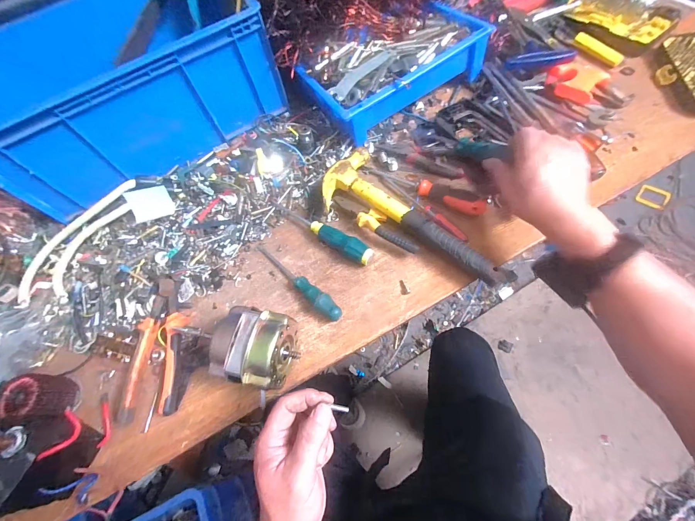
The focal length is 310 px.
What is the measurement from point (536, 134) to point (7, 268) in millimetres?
795

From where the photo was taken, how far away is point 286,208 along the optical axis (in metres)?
0.519

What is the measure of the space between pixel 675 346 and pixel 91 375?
673 millimetres

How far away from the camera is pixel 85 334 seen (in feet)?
1.499

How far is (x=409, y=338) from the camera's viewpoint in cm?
110.0

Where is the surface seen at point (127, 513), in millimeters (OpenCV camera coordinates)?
(-652, 749, 911)

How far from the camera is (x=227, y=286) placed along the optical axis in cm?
47.1

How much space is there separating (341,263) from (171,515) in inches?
33.71

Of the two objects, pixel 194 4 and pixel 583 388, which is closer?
pixel 194 4

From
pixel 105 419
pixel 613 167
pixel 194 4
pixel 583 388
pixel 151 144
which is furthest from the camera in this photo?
pixel 583 388

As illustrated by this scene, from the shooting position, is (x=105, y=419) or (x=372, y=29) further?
(x=372, y=29)

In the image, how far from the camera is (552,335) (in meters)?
1.033

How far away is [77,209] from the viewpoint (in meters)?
0.535

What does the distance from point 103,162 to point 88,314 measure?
0.815 ft

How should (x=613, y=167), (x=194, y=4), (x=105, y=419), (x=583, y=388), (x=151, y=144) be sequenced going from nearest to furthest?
(x=105, y=419) → (x=613, y=167) → (x=151, y=144) → (x=194, y=4) → (x=583, y=388)

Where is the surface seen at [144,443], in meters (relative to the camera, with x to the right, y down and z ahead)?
(-0.257, 0.232, 0.390)

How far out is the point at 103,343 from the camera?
17.51 inches

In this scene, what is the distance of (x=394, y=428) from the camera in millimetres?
960

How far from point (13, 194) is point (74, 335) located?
0.249 meters

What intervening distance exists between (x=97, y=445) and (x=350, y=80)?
64.8 cm

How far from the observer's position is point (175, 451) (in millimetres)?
383

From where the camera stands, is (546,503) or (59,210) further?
(59,210)

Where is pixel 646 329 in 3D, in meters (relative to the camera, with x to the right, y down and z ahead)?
(0.280, 0.064, 0.289)
